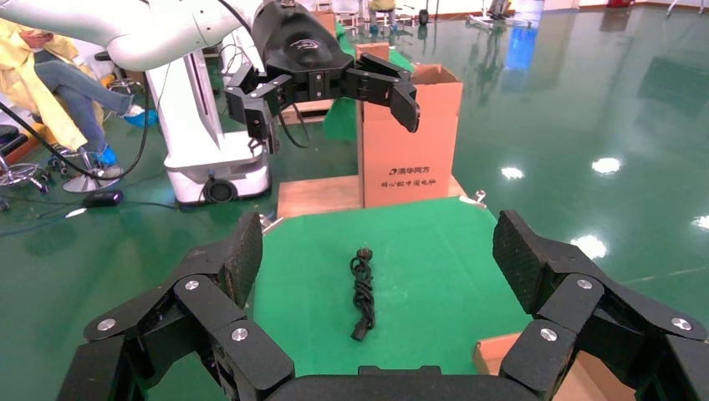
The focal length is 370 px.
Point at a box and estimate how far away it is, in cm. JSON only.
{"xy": [405, 158], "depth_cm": 165.9}
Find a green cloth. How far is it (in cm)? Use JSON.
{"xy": [446, 305], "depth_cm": 71.8}
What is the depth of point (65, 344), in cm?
165.2
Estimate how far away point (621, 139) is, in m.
2.673
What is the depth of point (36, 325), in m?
1.737
